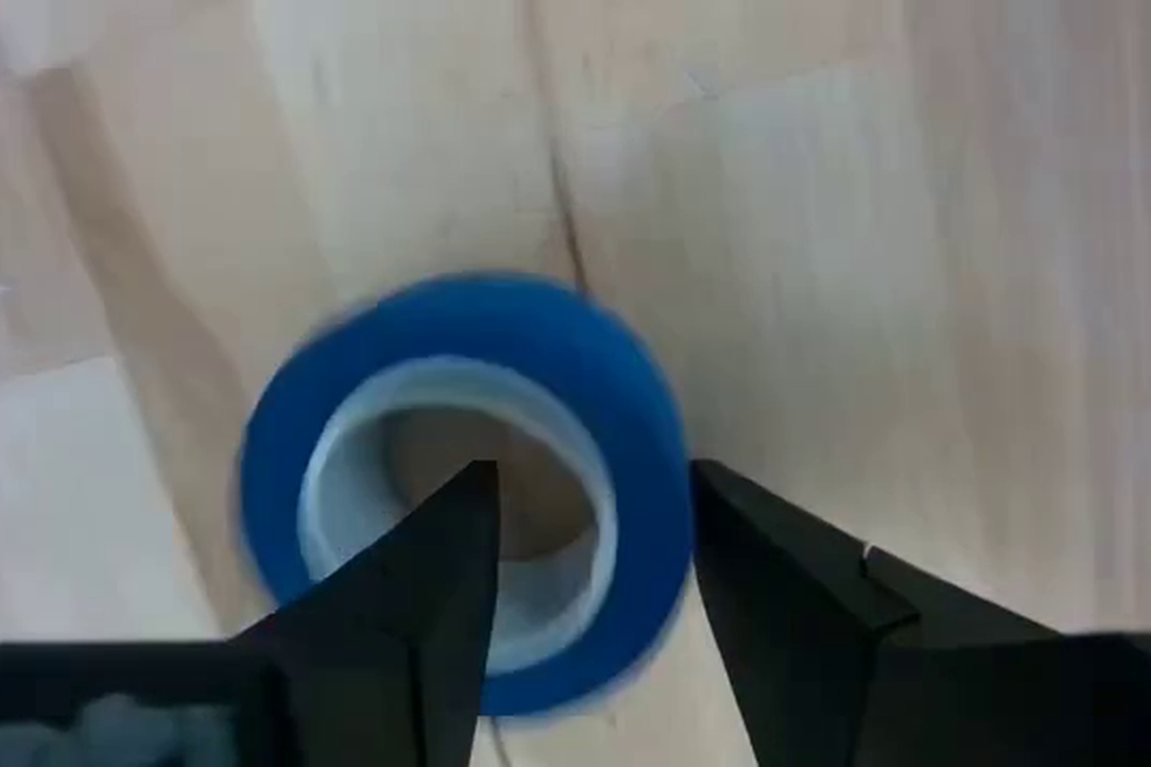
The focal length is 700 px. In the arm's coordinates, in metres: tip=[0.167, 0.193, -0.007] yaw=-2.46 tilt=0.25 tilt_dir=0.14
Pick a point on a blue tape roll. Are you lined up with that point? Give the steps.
Blue tape roll: at (501, 320)
Where the gripper would land: (612, 498)
Offset right in the picture ≈ -0.013 m
Offset up in the picture ≈ 0.030 m
Picture right, in the arm's axes = (cos(yaw), sin(yaw)) = (cos(-2.46), sin(-2.46)) = (-0.777, -0.630)
Picture up, in the arm's axes = (-sin(yaw), cos(yaw)) = (0.630, -0.777)
Move = offset right · picture right + offset up · picture up = -0.013 · (-0.777, -0.630) + 0.030 · (0.630, -0.777) = (0.029, -0.015) m
Goal = tip + move = (0.167, 0.193) + (0.029, -0.015) = (0.196, 0.178) m
Distance to move = √(0.029² + (-0.015)²) = 0.033 m
Lined up (within 0.02 m)? 0.033 ≥ 0.02, so no
